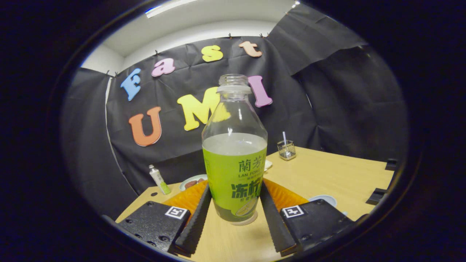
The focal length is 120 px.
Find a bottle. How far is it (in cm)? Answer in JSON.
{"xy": [233, 132], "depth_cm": 9.1}
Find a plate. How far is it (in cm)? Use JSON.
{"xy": [196, 177], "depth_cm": 63.5}
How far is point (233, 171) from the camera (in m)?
0.088
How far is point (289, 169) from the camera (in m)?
0.481
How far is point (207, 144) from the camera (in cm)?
9.5
